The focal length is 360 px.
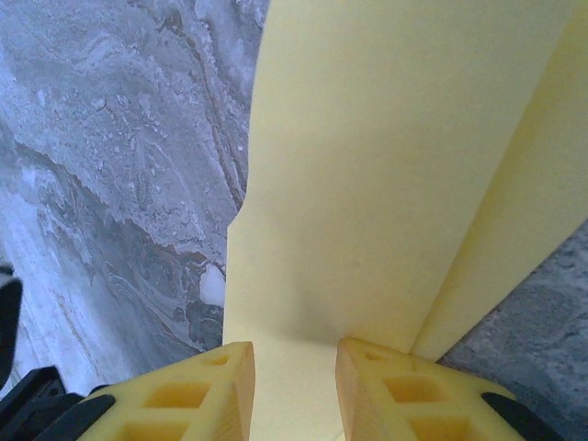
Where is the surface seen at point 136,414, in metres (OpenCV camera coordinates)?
(-0.026, 0.032, 0.058)

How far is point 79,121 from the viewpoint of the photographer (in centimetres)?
18.2

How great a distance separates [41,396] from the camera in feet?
0.49

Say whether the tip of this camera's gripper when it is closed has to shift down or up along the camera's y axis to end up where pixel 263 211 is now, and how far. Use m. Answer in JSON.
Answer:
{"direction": "up", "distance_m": 0.038}

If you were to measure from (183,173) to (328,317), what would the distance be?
0.07 m

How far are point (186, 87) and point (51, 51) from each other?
0.416ft

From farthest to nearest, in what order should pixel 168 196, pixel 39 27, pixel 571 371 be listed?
pixel 39 27, pixel 168 196, pixel 571 371

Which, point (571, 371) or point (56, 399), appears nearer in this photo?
point (571, 371)

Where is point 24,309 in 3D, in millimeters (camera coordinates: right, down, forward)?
(-298, 97, 390)

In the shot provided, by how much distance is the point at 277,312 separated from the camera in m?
0.11

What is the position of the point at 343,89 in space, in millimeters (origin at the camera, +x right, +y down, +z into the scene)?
(11, -29, 79)

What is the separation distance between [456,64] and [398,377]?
0.06 meters

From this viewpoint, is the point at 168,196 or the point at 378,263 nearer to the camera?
the point at 378,263

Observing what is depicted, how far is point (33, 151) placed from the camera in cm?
24.7

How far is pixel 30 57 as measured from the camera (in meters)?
0.21

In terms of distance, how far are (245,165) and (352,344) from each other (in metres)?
0.06

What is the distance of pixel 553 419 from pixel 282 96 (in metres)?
0.09

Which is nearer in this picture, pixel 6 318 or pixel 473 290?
pixel 473 290

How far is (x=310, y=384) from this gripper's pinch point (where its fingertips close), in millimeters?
17

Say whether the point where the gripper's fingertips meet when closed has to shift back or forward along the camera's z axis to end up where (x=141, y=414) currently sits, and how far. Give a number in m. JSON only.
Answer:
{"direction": "back", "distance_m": 0.035}

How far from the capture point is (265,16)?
0.09 meters

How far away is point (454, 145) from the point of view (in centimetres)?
6.6

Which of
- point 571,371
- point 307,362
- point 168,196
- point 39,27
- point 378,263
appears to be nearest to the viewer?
point 571,371

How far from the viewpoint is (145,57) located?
0.13 meters

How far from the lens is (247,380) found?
0.273ft

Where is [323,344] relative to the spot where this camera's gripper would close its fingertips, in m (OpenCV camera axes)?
(0.007, -0.002, 0.005)

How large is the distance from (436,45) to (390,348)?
0.06 m
